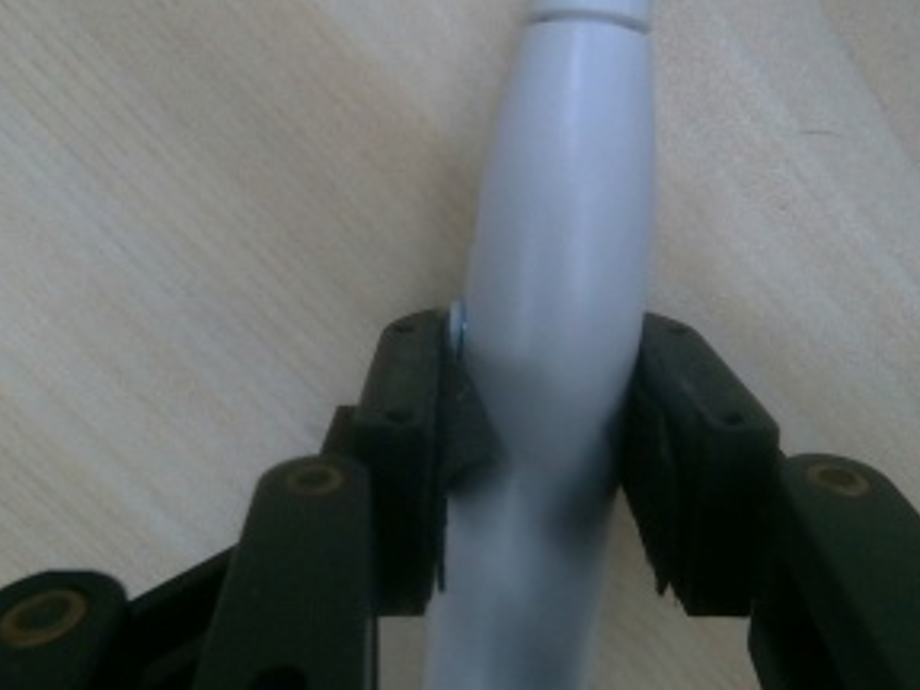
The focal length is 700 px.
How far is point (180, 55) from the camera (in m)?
0.105
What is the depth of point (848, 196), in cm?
10.6
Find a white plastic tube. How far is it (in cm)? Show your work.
Position in the image: (557, 289)
Edge pixels: (469, 311), (640, 330)
Apparent span = √((640 − 469)² + (330 − 311)²) = 172 px
Physical span ≈ 2.1 cm
Depth = focal length × physical span ÷ apparent span = 700 × 2.1 ÷ 172 = 8.5 cm
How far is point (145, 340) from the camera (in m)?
0.116
